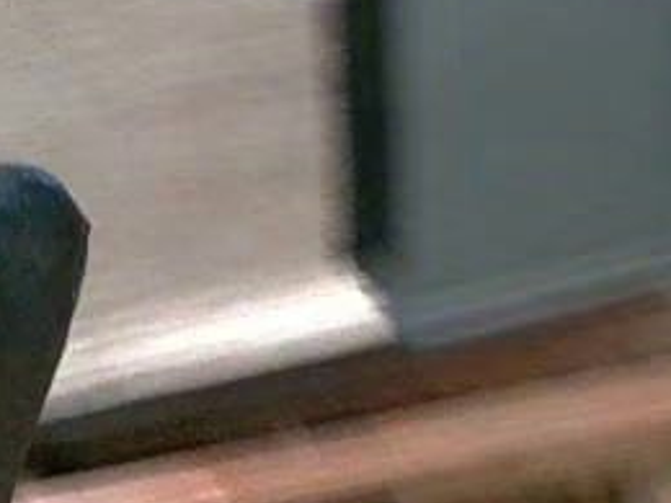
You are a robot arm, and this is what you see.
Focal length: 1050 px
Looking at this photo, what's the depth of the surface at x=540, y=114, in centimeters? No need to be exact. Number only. 25
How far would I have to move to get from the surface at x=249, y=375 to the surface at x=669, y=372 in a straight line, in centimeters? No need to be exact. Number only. 11
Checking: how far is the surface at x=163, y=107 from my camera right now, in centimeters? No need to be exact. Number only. 22
